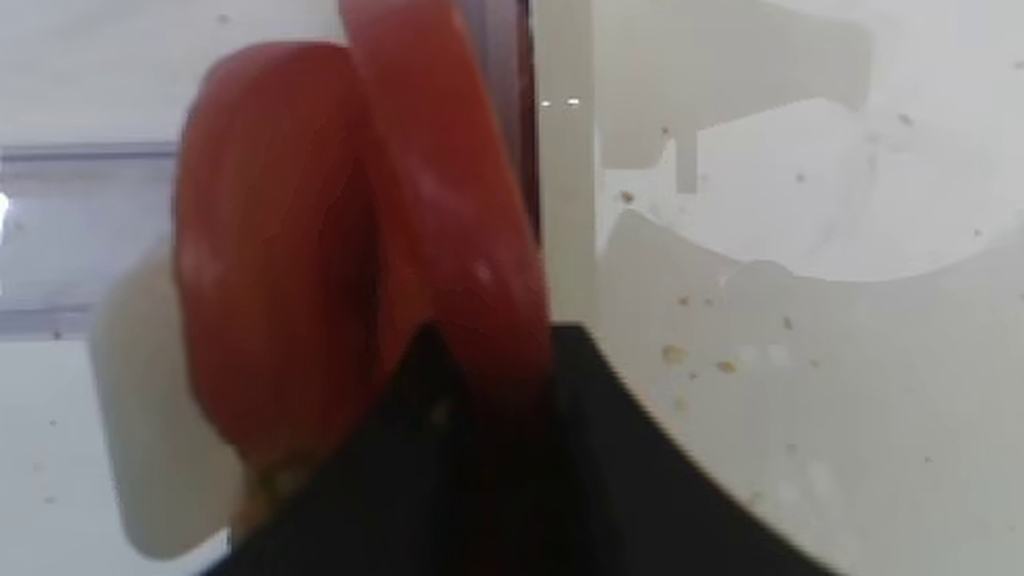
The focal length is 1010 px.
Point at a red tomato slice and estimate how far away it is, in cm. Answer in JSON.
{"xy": [457, 190], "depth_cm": 10.2}
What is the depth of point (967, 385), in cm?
17.1
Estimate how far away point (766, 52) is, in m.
0.15
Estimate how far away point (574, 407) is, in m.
0.09
